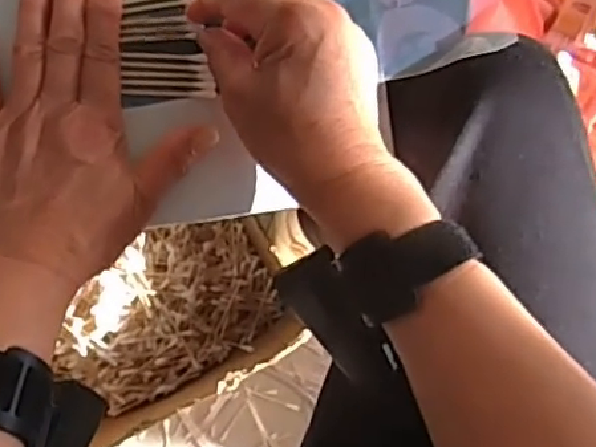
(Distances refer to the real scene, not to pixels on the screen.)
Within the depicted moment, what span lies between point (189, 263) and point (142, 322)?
77 mm

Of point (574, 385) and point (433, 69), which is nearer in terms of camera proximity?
point (574, 385)

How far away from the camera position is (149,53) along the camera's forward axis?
391 mm

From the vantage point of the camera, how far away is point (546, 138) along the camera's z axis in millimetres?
388

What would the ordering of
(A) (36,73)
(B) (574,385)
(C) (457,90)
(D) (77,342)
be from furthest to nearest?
1. (D) (77,342)
2. (C) (457,90)
3. (A) (36,73)
4. (B) (574,385)

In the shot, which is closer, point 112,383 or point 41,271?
point 41,271

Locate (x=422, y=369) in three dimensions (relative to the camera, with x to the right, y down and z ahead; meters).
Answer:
(0.050, 0.059, 0.316)

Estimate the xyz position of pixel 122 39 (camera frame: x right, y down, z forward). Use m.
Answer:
(-0.092, -0.098, 0.386)

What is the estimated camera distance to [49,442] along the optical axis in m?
0.339

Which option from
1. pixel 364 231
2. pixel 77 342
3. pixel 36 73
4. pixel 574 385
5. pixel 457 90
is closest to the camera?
pixel 574 385

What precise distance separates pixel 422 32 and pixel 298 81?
116 millimetres

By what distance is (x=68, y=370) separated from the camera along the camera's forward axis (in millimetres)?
752

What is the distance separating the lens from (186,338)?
759 millimetres

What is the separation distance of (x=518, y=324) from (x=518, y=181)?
0.334 ft

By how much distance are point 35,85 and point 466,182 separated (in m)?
0.221

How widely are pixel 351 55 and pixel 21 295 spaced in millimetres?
185

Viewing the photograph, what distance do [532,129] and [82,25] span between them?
0.232 m

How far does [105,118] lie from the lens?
36.5cm

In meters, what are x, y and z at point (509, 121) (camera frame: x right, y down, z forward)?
(0.104, -0.051, 0.389)

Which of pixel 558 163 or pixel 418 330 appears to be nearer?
pixel 418 330

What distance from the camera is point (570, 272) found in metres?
0.378

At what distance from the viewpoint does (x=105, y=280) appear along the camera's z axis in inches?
29.27

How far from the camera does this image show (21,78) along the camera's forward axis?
14.30 inches
